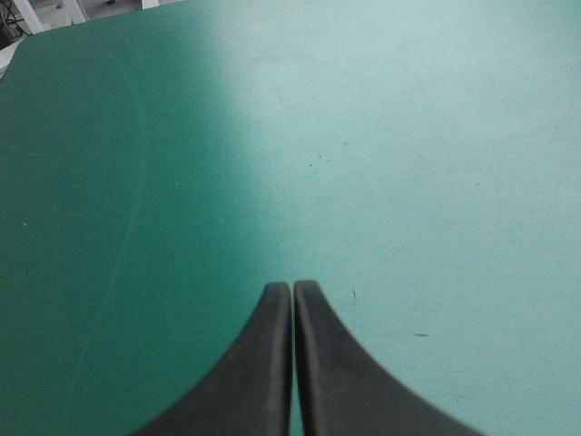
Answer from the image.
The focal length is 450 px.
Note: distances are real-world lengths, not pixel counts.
**Question:** what is distance between the point at 566,389 and the point at 281,259
Round it.
**Answer:** Approximately 19 cm.

**Question:** how far away is the point at 102,323 from the point at 81,95
Round it.
**Answer:** Approximately 33 cm.

**Question:** How far is the point at 580,94 away from the point at 51,411? Round it.
**Answer:** Approximately 51 cm.

**Question:** In this image, is the point at 580,94 over 30 cm away from the camera? Write 1 for yes and 0 for no.
**Answer:** 1

**Question:** Is it the point at 566,389 or the point at 281,259 that's closer to the camera?
**Answer:** The point at 566,389.

**Question:** Which is farther from the spot the photo was taken from, the point at 102,323 or the point at 81,95?
**Answer:** The point at 81,95.

**Question:** What's the camera depth reading for the point at 51,411? Round it.
**Answer:** Approximately 29 cm.

